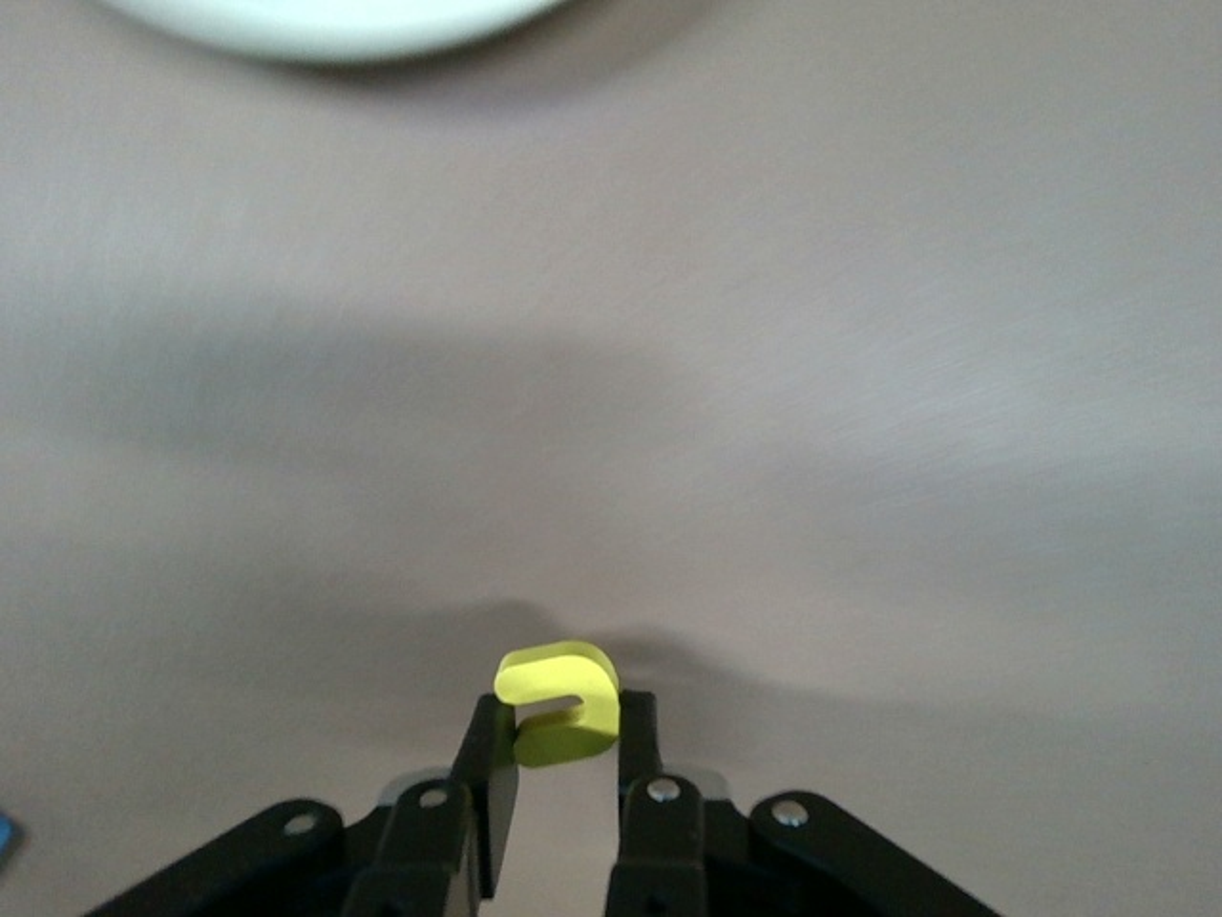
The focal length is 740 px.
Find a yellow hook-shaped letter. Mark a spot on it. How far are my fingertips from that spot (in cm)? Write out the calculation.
Where the fingertips would meet: at (566, 730), depth ≈ 16.4 cm
Yellow hook-shaped letter: at (558, 669), depth ≈ 14.7 cm
Ahead = object depth − fingertip depth = 14.7 − 16.4 = -1.7 cm
Right of the fingertips ≈ -0.1 cm
Down from the fingertips ≈ -1.8 cm
Straight-line distance = √(ahead² + right² + down²) = √((-1.7)² + (-0.1)² + (-1.8)²) = 2.5 cm
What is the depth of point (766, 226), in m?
0.174
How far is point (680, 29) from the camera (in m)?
0.170
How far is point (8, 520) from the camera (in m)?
0.186
